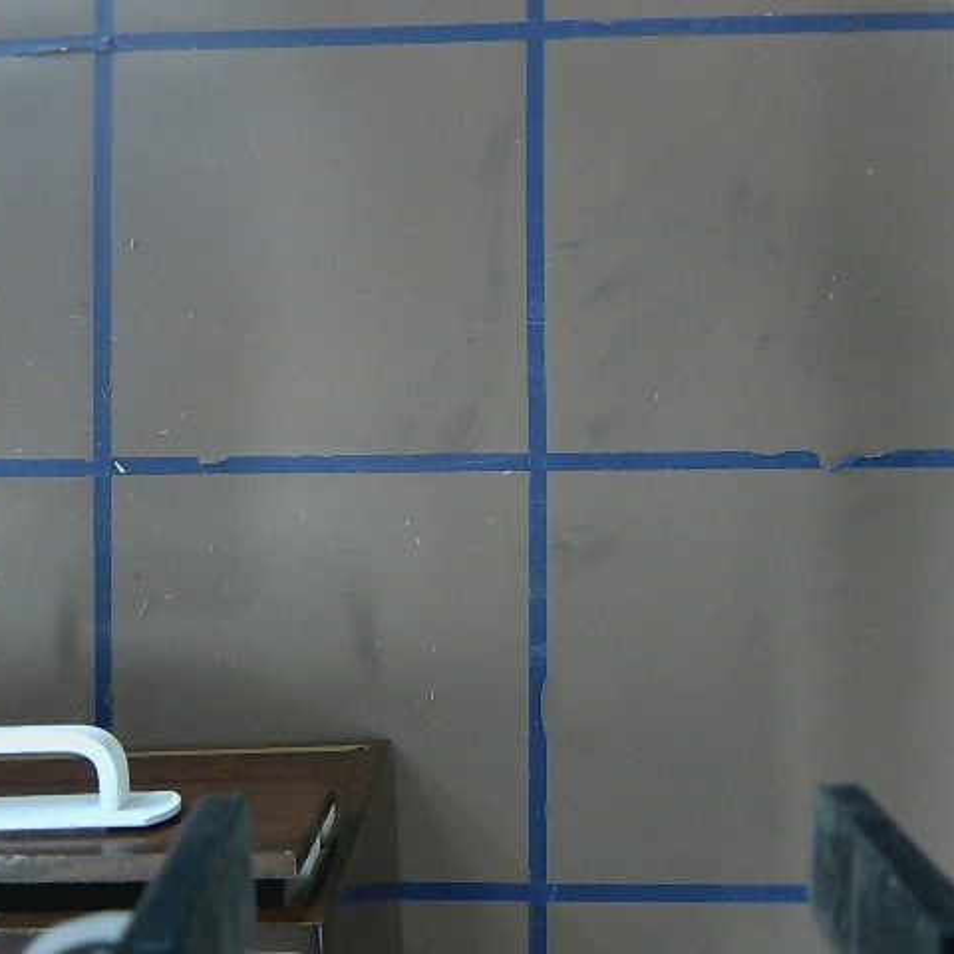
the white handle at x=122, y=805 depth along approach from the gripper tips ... 21.9 centimeters
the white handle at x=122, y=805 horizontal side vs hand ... left
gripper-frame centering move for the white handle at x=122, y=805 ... left 15.5 centimeters / down 10.4 centimeters
